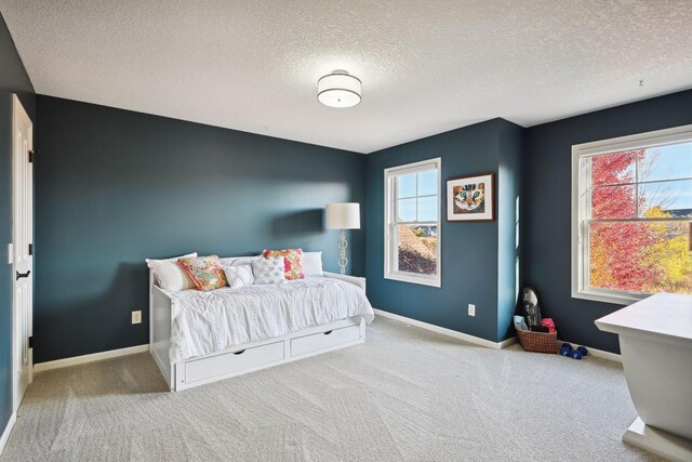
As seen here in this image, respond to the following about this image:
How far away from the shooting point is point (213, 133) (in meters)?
3.87

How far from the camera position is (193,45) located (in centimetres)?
218

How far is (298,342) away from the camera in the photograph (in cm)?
326

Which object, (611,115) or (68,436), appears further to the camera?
(611,115)

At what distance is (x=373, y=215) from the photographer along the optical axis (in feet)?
16.7

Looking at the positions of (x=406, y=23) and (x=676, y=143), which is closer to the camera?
(x=406, y=23)

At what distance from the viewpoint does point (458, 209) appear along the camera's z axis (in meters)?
3.91

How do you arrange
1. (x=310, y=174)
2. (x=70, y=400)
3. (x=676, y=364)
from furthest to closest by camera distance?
(x=310, y=174) → (x=70, y=400) → (x=676, y=364)

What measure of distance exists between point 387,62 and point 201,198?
2.49 m

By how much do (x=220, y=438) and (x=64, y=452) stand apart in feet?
2.66

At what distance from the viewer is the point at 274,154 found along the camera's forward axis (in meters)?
4.32

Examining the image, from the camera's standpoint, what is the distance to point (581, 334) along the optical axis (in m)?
3.44

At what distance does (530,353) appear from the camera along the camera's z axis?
11.2ft

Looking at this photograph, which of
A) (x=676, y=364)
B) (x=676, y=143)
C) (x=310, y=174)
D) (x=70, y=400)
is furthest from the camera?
(x=310, y=174)

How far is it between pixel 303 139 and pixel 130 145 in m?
1.92

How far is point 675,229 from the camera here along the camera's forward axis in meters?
2.96

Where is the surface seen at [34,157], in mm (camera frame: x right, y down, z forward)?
(-2615, -616, 2877)

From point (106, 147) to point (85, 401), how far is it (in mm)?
2217

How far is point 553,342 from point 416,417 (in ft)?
6.39

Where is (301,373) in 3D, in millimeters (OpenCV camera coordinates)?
(-383, 1219, 2932)

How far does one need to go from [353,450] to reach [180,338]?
4.86 feet

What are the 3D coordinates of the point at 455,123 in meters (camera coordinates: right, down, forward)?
(1.20, -1.17, 3.75)
